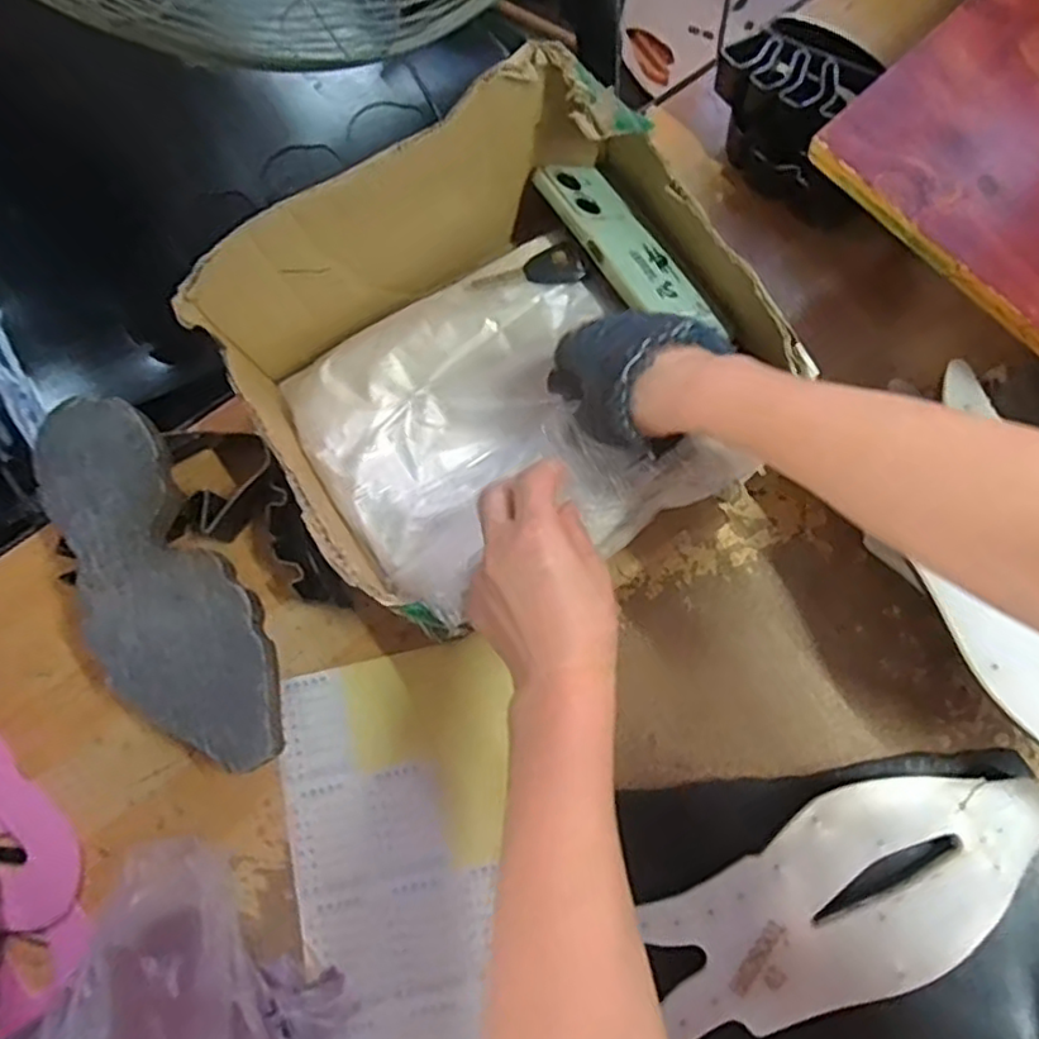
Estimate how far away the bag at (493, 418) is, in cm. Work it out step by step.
Edges: (316, 474), (611, 306)
Actual span: about 21.3 cm
Apparent span = sqrt((611 - 316)^2 + (474 - 306)^2) = 339 px
Focal length: about 760 px
Distance from the camera = focal length * actual span / apparent span = 760 * 21.3 / 339 = 47.8 cm
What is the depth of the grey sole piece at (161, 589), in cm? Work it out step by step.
Edges: (50, 414), (256, 770)
Actual span: about 25.7 cm
Apparent span = sqrt((256 - 50)^2 + (770 - 414)^2) = 411 px
Distance from the camera = focal length * actual span / apparent span = 760 * 25.7 / 411 = 47.5 cm
